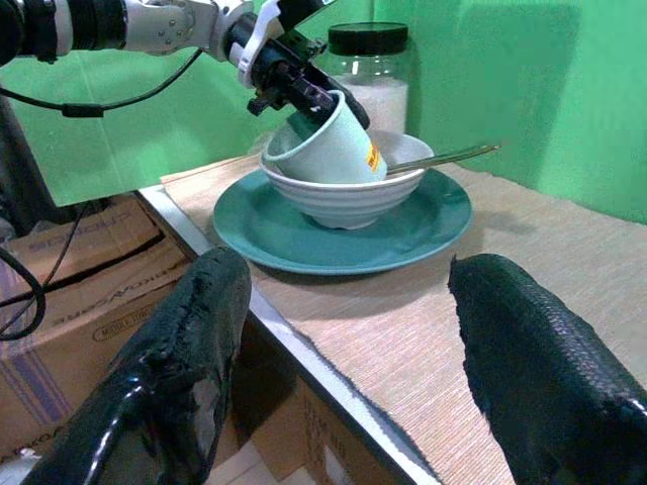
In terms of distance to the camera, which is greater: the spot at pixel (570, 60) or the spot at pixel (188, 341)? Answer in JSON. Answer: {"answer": "spot at pixel (570, 60)"}
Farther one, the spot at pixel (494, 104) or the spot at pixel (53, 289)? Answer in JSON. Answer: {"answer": "spot at pixel (53, 289)"}
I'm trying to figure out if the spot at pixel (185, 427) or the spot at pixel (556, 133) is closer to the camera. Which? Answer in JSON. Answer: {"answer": "spot at pixel (185, 427)"}
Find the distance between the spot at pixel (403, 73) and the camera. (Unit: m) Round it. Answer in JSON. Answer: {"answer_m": 0.50}
